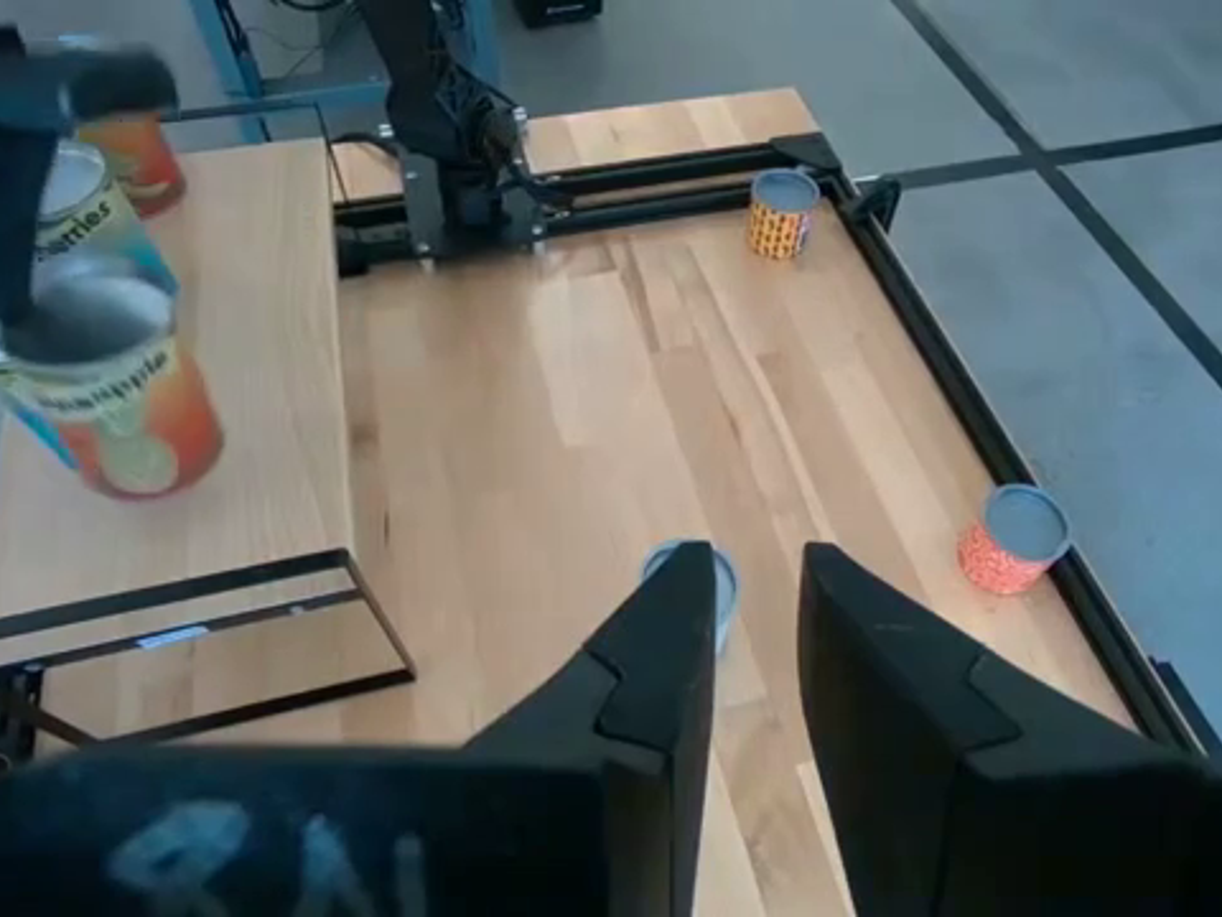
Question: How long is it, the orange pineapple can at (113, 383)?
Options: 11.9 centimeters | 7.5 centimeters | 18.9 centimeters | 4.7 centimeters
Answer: 11.9 centimeters

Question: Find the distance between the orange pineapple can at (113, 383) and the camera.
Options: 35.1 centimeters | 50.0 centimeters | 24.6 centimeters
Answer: 35.1 centimeters

